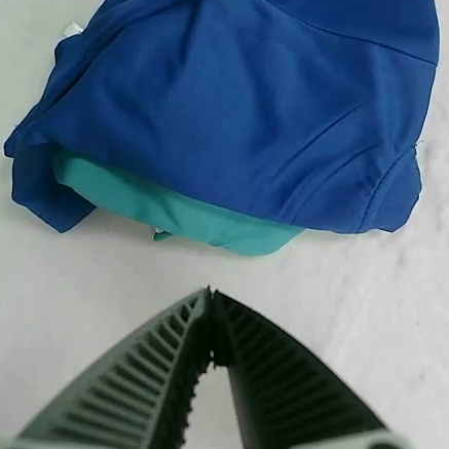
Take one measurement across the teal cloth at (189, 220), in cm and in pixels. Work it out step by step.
Physical span ≈ 13.6 cm
Opposite edges: (56, 177), (277, 249)
Apparent span = √((277 - 56)² + (249 - 177)²) = 232 px
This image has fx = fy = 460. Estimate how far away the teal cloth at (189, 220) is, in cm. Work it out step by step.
Distance from the camera = focal length × physical span / apparent span = 460 × 13.6 / 232 = 27.0 cm
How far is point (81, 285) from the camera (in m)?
0.323
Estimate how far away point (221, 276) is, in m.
0.302
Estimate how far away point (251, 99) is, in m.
0.259
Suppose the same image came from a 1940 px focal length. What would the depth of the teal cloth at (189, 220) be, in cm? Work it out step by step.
Distance from the camera = focal length × physical span / apparent span = 1940 × 13.6 / 232 = 113.7 cm
